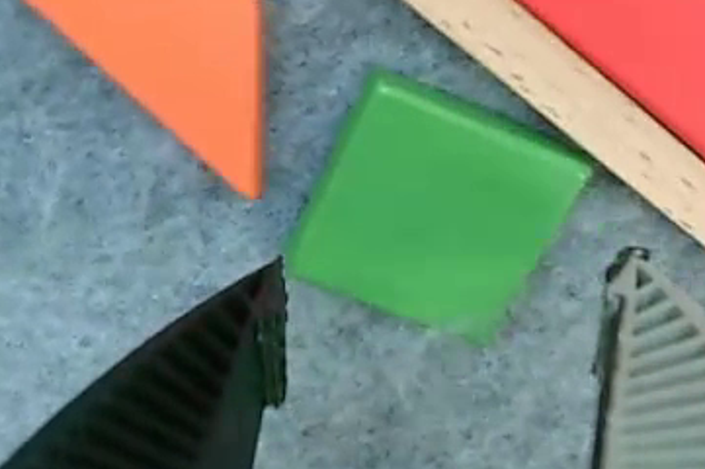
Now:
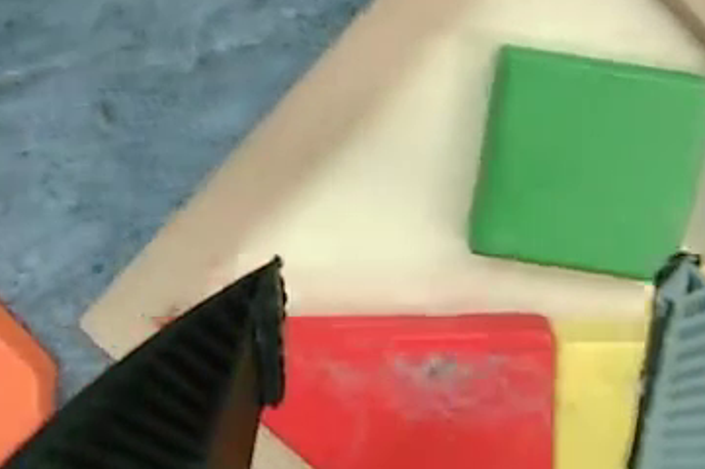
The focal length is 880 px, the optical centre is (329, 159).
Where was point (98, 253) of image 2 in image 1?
out of view
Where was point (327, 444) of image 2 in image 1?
[637, 45]
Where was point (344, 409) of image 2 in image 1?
out of view
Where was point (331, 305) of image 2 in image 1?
out of view
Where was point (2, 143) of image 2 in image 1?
out of view
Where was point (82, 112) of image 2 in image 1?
out of view
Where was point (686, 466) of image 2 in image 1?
on the gripper
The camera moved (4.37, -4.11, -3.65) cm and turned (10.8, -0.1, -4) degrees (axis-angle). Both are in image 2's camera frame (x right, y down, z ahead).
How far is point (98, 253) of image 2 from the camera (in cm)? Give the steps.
In image 1: out of view, so can't triangulate
Depth by eye ≈ 16.2 cm
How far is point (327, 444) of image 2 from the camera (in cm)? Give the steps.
In image 1: (637, 45)
Lens distortion: small
Without the rotation = (637, 45) rotated by (-10.8, 0.1, 4) degrees = (639, 233)
Parallax in x = 639 - 327 = 312 px
Pixels from centre = 639 - 329 = 310 px
Depth = (focal length * move right - pixels from centre * move ahead) / parallax = (880 * 4.37 - 310 * (-3.65)) / 312 = (3845.6 - (-1131.5)) / 312 = 4977.1 / 312 = 16.0 cm
